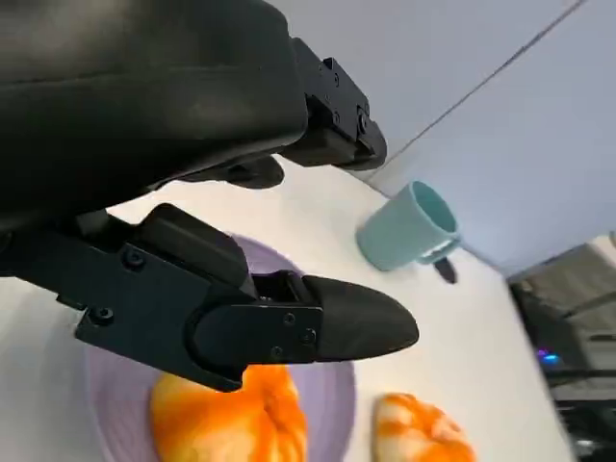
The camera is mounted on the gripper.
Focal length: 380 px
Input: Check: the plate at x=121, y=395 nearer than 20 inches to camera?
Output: Yes.
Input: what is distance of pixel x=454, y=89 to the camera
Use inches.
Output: 17.6 inches.
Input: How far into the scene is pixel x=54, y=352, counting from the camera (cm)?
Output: 21.6 centimeters.
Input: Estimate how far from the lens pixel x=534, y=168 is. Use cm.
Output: 53.1 centimeters.
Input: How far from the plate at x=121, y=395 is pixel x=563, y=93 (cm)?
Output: 53.1 centimeters.
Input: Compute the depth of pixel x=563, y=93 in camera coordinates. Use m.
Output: 0.442 meters.
